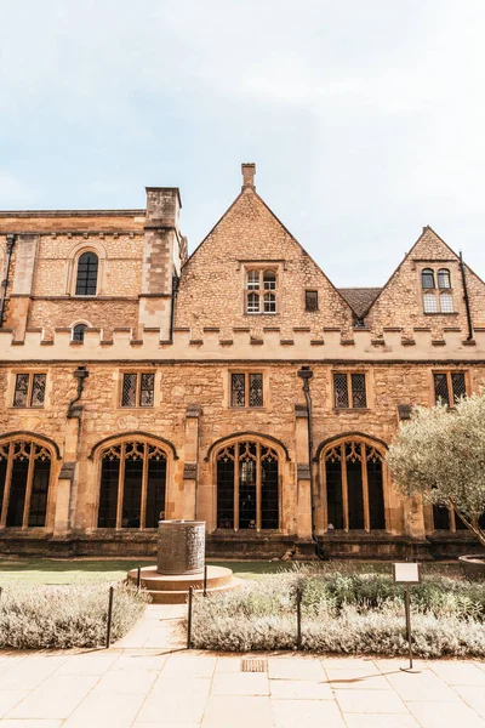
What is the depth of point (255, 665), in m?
6.15
